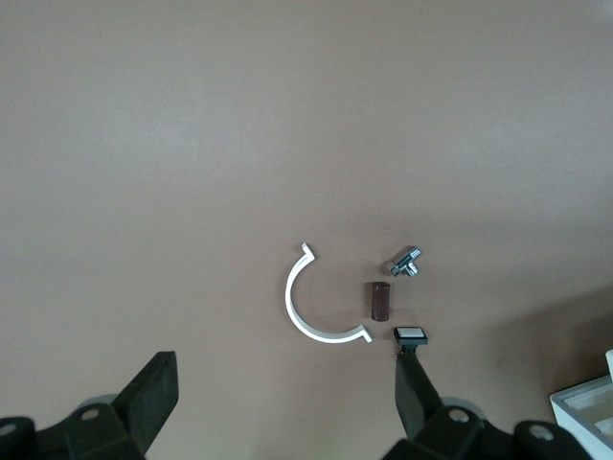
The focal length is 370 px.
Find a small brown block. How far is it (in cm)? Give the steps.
Pixel: (381, 299)
Edges: (379, 321), (381, 282)
Span in the image = √((381 − 379)² + (321 − 282)²) = 39 px
Actual span ≈ 6.6 cm
Depth = focal length × actual span / span in the image = 370 × 6.6 / 39 = 62.6 cm
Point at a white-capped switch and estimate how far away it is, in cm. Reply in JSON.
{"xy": [412, 335], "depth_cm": 61.9}
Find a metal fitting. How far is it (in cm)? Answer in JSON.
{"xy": [408, 261], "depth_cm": 60.6}
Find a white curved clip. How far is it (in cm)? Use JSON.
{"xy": [300, 322], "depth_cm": 62.1}
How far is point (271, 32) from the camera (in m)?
0.564
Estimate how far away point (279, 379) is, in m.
0.657
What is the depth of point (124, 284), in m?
0.627
